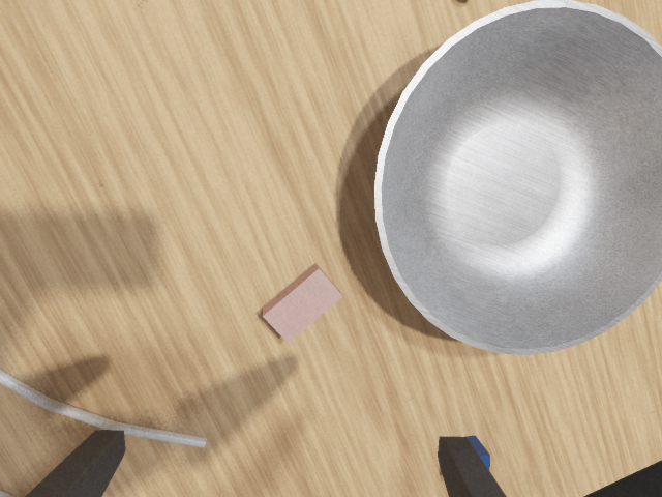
Operator: How far is point (370, 116) from where the picture was taken?
Robot: approximately 9 in
Operator: How far is the bowl at (538, 177) from where the picture was taken?
Robot: approximately 9 in
Operator: Estimate depth: the block at (301, 302).
Robot: approximately 9 in
Operator: What distance separates point (578, 104) from the camera?
Robot: approximately 9 in
Operator: How far is the block at (301, 302) from point (578, 104)?
Robot: approximately 7 in
Operator: how far is the bowl at (538, 177) from point (370, 116) in real life
Robot: approximately 4 in
Operator: Please compute the straight-line distance between point (190, 203) and point (451, 280).
Robot: approximately 5 in
